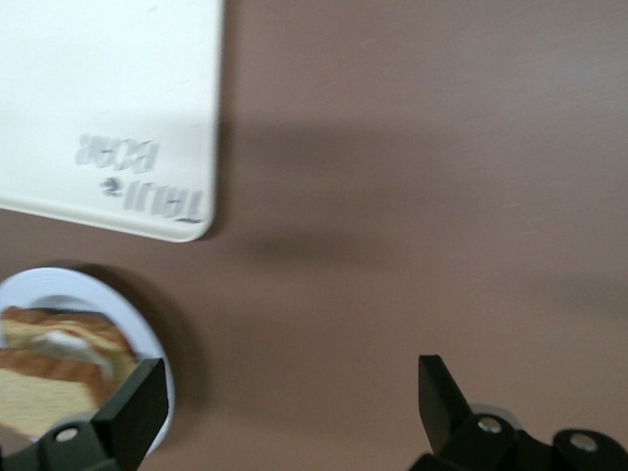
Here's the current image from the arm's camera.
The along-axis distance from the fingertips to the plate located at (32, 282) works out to ten inches.
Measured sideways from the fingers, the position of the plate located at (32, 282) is eleven inches to the left.
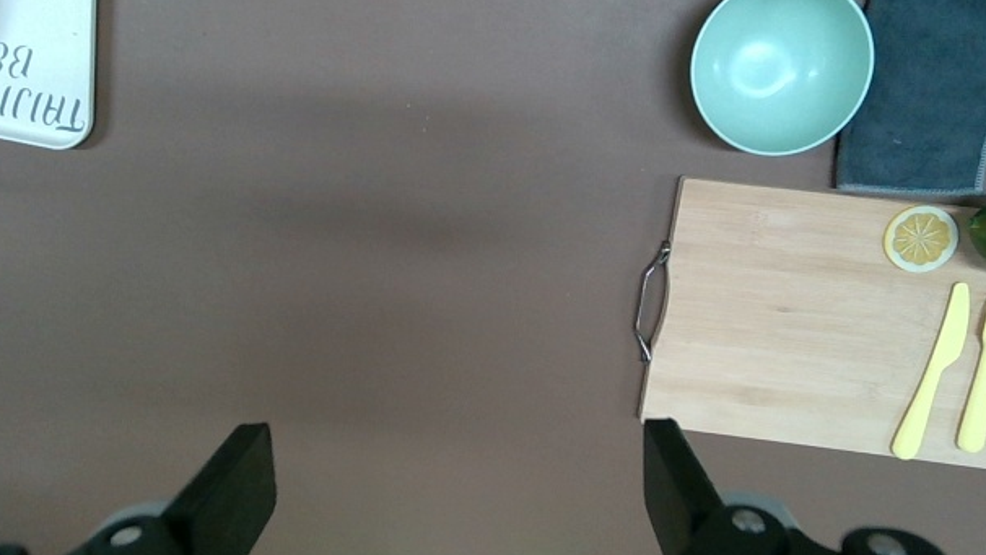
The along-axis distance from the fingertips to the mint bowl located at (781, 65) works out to fourteen inches.
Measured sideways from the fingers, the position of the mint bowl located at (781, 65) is nine inches to the right.
